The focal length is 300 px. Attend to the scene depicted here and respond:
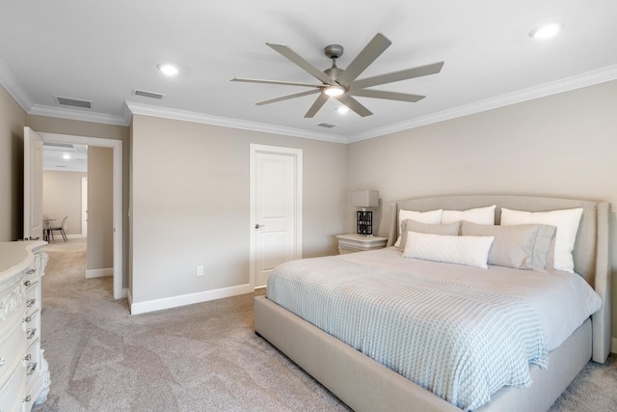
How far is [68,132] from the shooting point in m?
3.68

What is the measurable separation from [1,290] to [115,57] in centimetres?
191

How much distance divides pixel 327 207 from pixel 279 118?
172cm

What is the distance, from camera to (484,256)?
2.61 m

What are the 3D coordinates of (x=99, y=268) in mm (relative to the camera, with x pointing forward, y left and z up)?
(5152, 3557, -1068)

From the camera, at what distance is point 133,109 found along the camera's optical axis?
3.39 metres

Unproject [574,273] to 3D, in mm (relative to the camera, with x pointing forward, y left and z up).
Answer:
(2449, -2151, -547)

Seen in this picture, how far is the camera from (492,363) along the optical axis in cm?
138

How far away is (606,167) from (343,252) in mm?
2989

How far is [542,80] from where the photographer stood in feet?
8.95

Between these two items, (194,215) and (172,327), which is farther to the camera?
(194,215)

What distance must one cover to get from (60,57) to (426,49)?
276 centimetres

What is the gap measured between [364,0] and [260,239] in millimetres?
3357

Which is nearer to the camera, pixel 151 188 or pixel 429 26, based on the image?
pixel 429 26

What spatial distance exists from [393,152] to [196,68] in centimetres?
286

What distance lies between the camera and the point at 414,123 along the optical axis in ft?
13.1

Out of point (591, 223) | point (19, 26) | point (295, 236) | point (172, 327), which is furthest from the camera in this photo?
point (295, 236)

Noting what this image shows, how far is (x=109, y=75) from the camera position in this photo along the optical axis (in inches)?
104

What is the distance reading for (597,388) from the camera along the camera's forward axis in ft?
6.84

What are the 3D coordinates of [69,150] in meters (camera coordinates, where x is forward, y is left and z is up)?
(6.43, 5.07, 1.19)

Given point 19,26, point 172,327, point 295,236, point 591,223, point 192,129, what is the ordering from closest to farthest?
point 19,26, point 591,223, point 172,327, point 192,129, point 295,236

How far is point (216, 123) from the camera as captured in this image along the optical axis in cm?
393

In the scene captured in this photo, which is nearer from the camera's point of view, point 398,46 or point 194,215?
point 398,46
